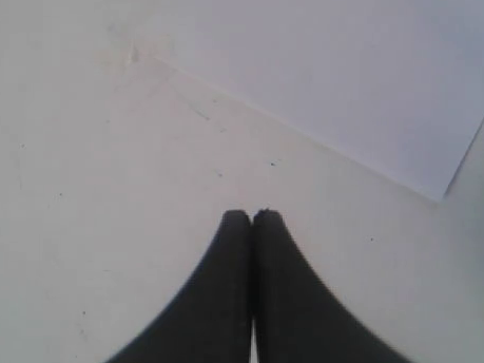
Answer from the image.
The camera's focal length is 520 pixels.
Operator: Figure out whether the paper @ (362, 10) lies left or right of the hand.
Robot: Right
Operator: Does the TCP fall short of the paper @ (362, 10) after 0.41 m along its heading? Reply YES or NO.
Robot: NO
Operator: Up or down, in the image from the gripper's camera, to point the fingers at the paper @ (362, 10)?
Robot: Up
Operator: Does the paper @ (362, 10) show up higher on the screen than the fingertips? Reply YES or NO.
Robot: YES
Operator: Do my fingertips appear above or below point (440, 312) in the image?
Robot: Above
